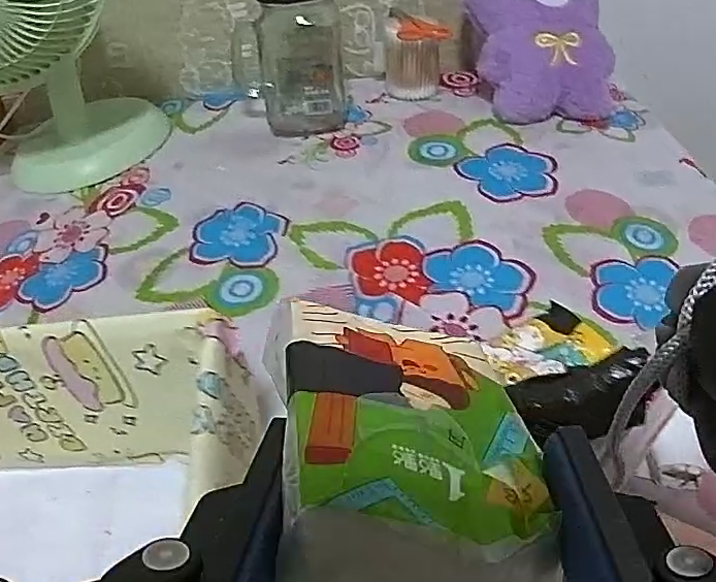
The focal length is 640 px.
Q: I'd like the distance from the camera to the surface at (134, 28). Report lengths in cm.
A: From where the picture was taken, the surface at (134, 28) is about 62.8 cm away.
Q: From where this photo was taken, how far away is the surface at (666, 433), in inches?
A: The camera sees the surface at (666, 433) at a depth of 10.8 in.
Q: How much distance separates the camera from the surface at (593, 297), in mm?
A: Along the camera's viewing axis, the surface at (593, 297) is 375 mm out.
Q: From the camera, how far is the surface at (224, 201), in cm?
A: The distance from the camera to the surface at (224, 201) is 49.6 cm.
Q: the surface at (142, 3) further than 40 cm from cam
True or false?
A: true
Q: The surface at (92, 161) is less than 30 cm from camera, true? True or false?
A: false
